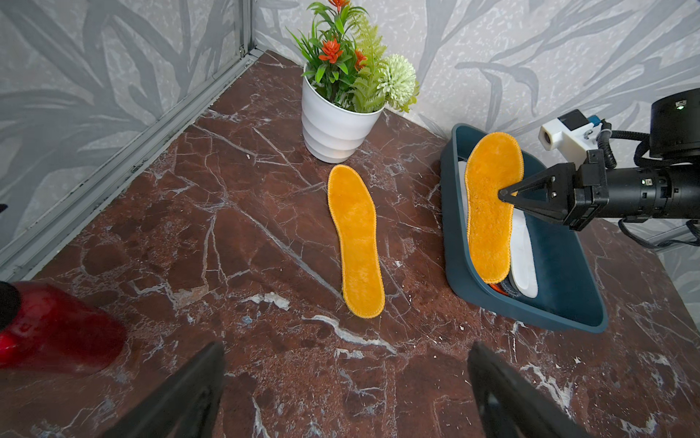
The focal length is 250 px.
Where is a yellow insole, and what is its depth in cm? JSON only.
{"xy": [351, 204], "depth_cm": 39.3}
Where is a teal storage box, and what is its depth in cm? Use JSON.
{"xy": [567, 304], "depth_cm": 40.4}
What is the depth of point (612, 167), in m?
0.30
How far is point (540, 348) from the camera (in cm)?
38.2
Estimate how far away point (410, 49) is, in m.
0.51
